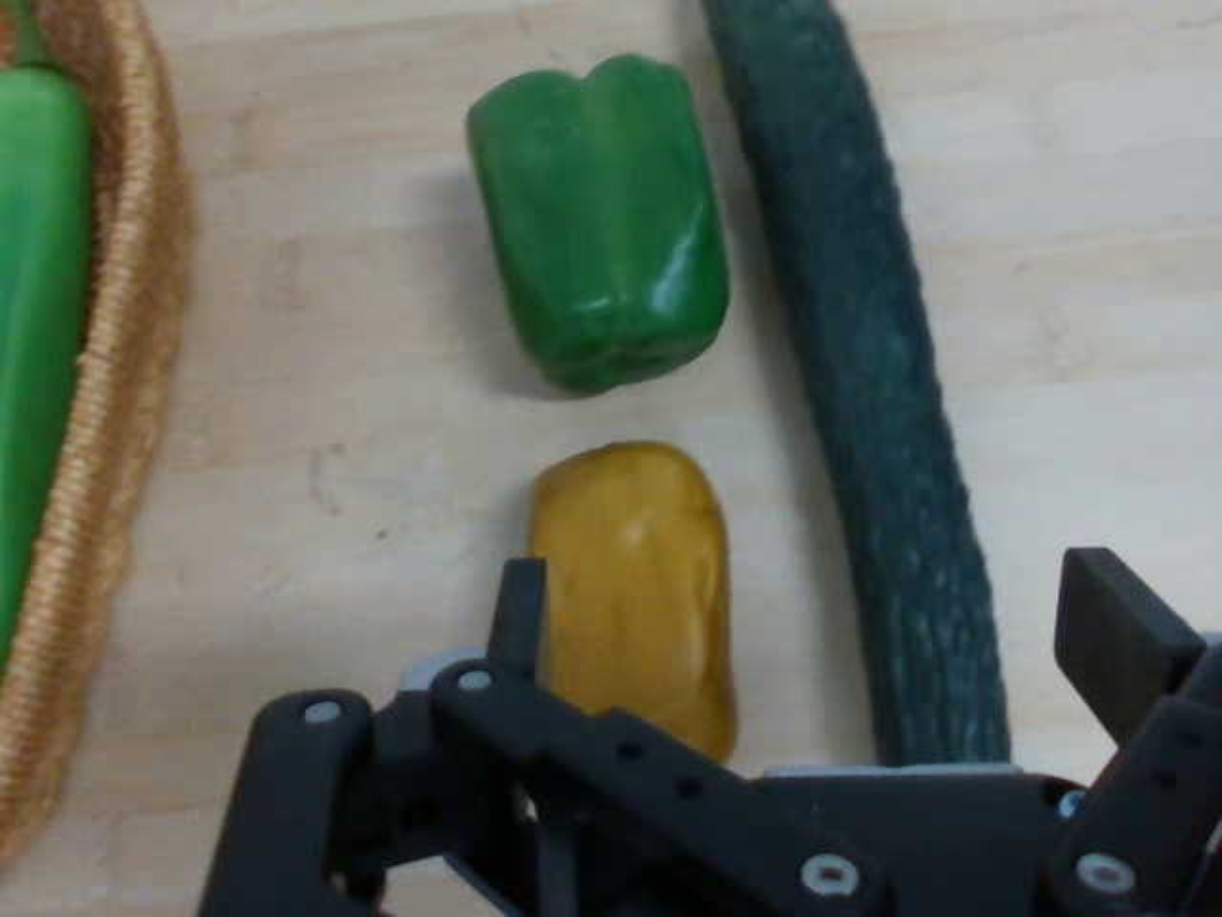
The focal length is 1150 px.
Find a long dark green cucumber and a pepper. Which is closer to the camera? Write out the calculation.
Long dark green cucumber: at (795, 85), depth ≈ 32.5 cm
Pepper: at (592, 167), depth ≈ 28.9 cm
Comparison: 28.9 < 32.5
Answer: pepper
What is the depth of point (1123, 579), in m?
0.167
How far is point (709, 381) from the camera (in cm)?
34.3
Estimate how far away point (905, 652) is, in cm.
28.9
